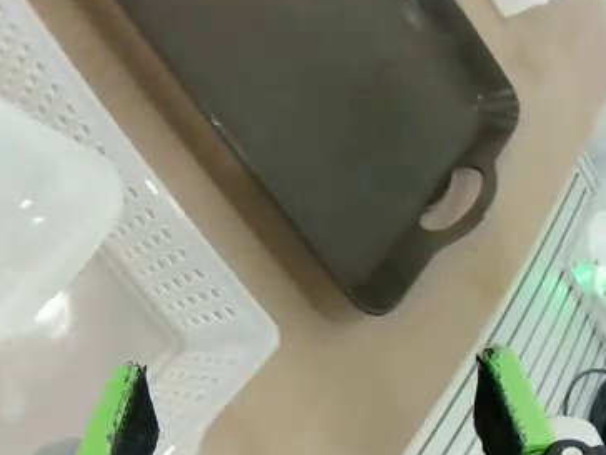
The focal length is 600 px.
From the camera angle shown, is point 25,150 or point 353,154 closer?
point 25,150

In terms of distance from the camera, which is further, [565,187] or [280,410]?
[565,187]

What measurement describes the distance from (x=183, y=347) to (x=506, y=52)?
0.452 meters

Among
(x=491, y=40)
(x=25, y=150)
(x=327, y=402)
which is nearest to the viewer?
(x=25, y=150)

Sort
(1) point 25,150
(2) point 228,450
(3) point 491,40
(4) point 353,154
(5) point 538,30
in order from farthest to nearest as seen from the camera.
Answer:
(5) point 538,30 → (3) point 491,40 → (4) point 353,154 → (2) point 228,450 → (1) point 25,150

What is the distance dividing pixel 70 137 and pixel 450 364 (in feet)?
1.035

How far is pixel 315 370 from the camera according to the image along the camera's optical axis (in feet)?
1.209

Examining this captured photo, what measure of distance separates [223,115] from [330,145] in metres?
0.082

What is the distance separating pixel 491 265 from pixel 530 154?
0.141 m

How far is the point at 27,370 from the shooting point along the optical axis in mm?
271

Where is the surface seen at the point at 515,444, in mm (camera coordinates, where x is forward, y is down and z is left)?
(106, 42, -41)

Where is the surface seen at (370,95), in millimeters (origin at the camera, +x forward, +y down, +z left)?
(444, -98, -51)

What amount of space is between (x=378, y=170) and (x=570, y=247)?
570 mm

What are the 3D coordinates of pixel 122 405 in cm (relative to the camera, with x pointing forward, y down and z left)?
(11.8, 3.7, 3.7)

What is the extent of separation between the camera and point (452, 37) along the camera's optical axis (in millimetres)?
509

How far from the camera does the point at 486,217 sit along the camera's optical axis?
0.501 m

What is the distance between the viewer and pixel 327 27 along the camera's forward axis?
1.418 feet

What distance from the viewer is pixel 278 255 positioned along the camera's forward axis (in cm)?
37.2

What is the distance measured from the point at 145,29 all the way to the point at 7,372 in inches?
7.90

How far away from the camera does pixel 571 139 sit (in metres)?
0.622

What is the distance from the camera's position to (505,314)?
73.8cm

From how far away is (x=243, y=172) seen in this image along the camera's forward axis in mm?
368

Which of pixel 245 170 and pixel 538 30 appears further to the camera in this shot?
pixel 538 30
